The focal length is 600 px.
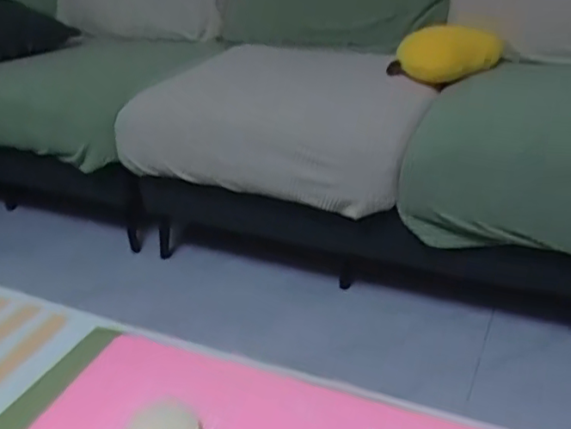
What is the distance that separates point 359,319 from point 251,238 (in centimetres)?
32.4

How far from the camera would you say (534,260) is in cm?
112.6

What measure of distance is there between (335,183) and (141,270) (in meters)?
0.692

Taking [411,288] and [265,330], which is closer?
[411,288]

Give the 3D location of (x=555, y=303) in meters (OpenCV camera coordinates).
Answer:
(0.532, 0.176, 1.190)

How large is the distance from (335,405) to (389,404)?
5.0 centimetres

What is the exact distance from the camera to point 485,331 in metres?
1.381

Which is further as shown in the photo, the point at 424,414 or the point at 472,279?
the point at 472,279

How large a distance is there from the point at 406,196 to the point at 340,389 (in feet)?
2.136

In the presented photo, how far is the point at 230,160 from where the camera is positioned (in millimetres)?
1204

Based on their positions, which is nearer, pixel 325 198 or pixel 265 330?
pixel 325 198

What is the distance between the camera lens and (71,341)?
0.677m

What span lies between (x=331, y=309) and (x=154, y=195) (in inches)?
19.67

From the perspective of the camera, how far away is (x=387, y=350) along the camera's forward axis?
1.476m

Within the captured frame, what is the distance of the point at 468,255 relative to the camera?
1.194m

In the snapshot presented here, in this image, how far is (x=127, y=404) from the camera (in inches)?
21.99

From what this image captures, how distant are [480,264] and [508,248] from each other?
0.079 meters

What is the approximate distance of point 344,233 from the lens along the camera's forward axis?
4.086ft

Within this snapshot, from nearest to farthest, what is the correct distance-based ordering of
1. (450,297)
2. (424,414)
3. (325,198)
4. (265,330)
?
(424,414), (325,198), (450,297), (265,330)

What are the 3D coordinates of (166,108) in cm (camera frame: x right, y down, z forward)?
(-23.4, -20.9, 118.8)

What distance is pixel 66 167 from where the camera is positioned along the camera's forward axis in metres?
1.484

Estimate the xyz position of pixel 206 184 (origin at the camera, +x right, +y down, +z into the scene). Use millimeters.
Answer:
(-169, -64, 1296)

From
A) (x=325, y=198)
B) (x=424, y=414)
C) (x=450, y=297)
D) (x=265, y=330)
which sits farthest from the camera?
(x=265, y=330)
